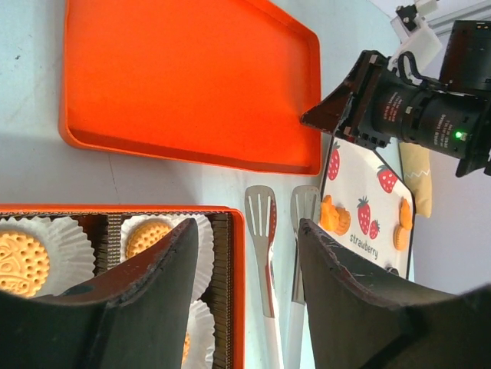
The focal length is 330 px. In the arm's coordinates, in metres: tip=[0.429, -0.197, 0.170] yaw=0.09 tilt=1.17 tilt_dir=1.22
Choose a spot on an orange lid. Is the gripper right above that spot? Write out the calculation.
Orange lid: pixel (191, 88)
Going straight down, the gripper lands at: (108, 223)
Gap right in the picture ≈ 0.073 m
Gap up in the picture ≈ 0.130 m
Picture right, in the arm's axes = (cos(yaw), sin(yaw)) = (cos(0.09), sin(0.09)) = (0.996, 0.090)
Picture up, in the arm's axes = (-sin(yaw), cos(yaw)) = (-0.090, 0.996)
Move = gap right · picture right + gap up · picture up = 0.073 · (0.996, 0.090) + 0.130 · (-0.090, 0.996) = (0.061, 0.136) m
New position = tip + move = (0.429, -0.197) + (0.061, 0.136) = (0.490, -0.061) m
Length of the move = √(0.061² + 0.136²) = 0.149 m
Lined up (within 0.02 m)? 0.149 ≥ 0.02, so no
